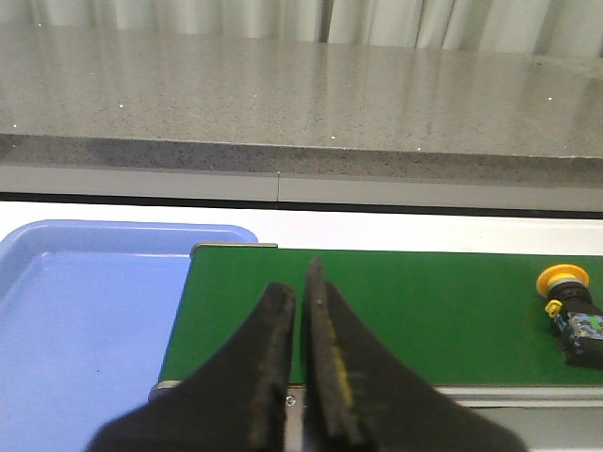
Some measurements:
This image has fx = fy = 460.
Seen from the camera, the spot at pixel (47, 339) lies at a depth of 41.0 centimeters.
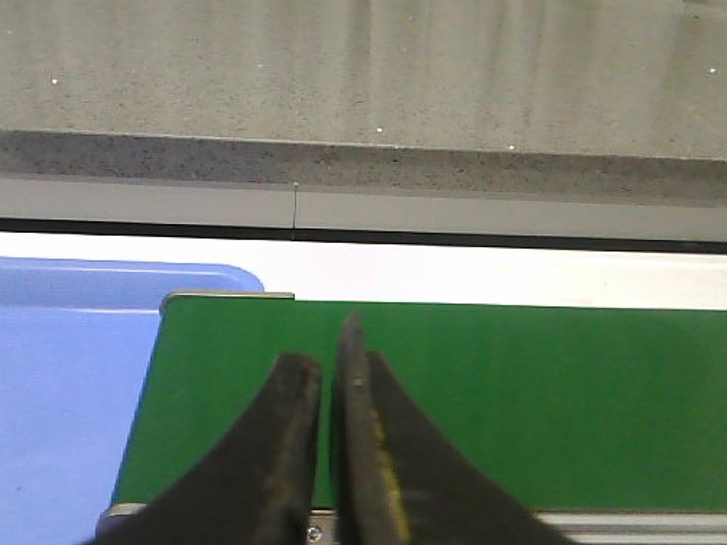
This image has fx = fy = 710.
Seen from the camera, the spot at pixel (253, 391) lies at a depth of 36.6 centimeters.
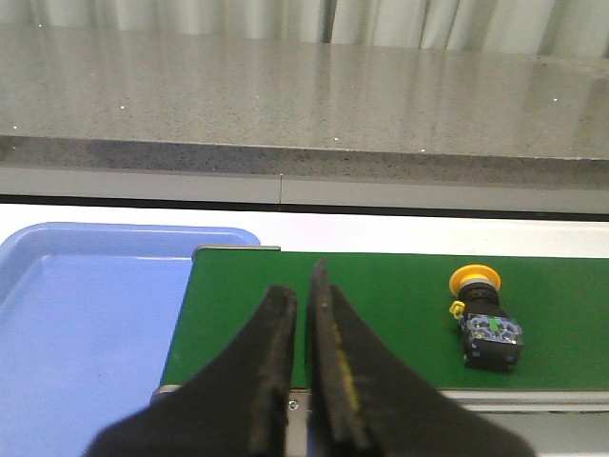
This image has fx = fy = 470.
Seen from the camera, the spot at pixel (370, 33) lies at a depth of 104.1 centimeters.
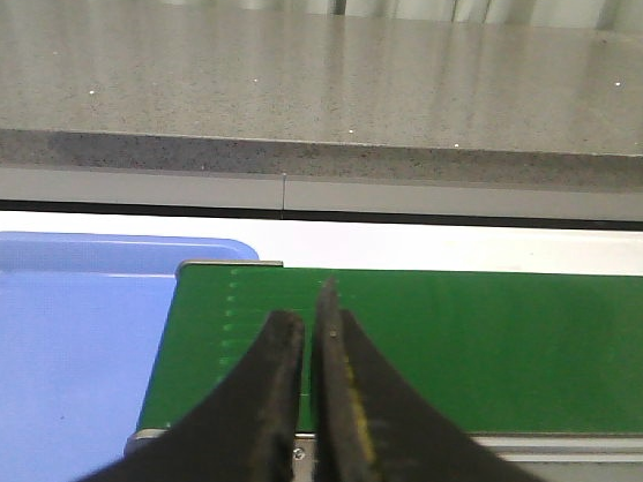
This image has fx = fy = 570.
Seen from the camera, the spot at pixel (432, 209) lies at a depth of 62.5 centimeters.
